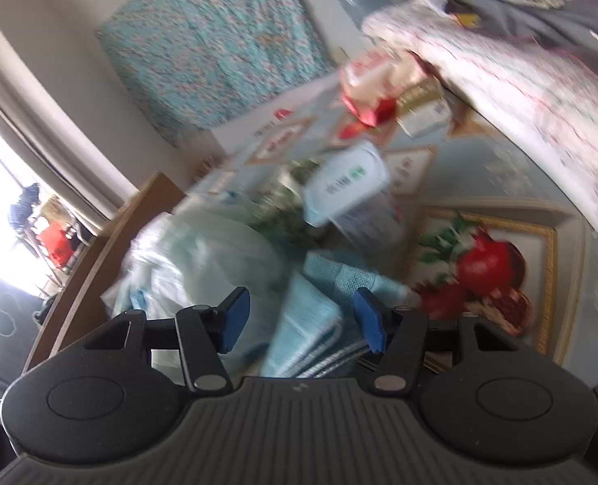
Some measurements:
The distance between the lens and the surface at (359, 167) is 21.0 cm.
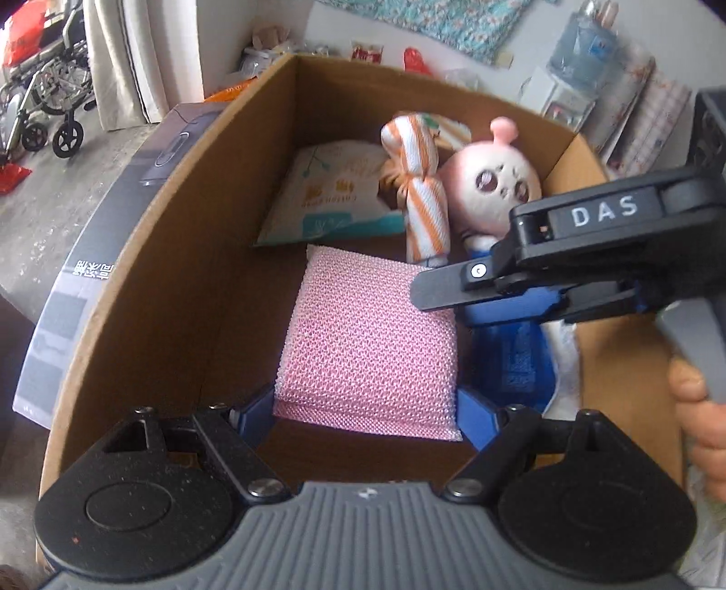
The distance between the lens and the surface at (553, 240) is 9.9 cm.
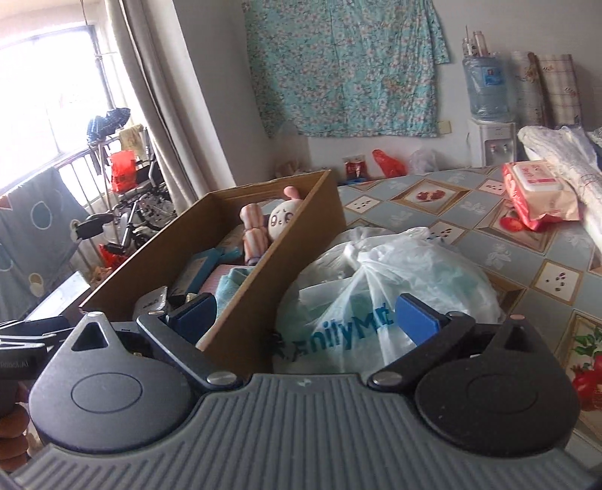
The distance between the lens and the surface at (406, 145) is 179.3 cm.
